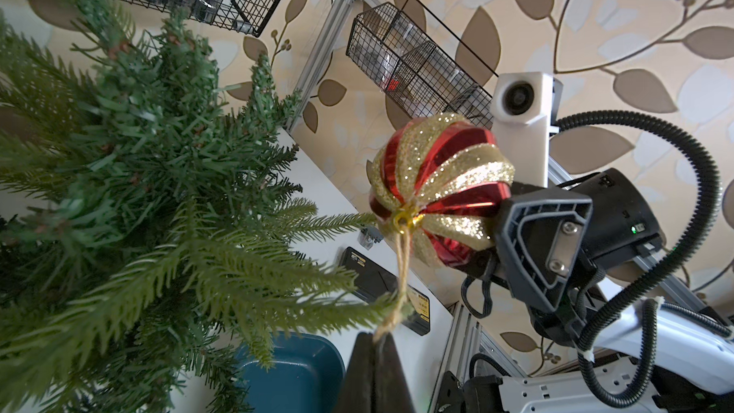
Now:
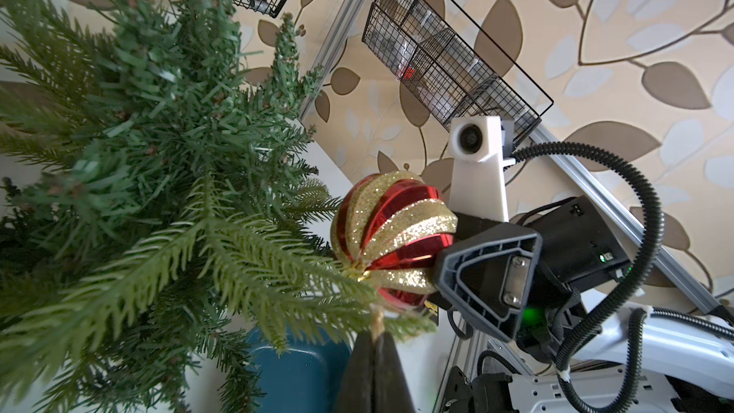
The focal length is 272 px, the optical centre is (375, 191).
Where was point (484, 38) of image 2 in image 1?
[464, 49]
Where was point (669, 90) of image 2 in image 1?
[638, 96]
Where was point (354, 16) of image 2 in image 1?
[339, 30]
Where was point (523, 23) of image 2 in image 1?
[500, 35]
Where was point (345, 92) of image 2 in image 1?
[332, 103]
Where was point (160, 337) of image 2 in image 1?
[146, 358]
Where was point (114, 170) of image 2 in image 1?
[98, 205]
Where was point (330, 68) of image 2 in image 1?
[316, 81]
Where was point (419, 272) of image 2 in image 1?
moved
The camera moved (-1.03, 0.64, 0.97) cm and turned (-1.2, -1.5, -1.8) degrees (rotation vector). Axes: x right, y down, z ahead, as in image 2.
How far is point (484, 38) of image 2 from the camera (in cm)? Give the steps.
Same point in image 1: (464, 49)
Lens distortion: small, but non-square pixels can throw off triangulation
Depth ≈ 57.7 cm
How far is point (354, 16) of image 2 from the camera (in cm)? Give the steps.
Same point in image 1: (339, 30)
Lens distortion: small, but non-square pixels can throw off triangulation
Depth ≈ 69.3 cm
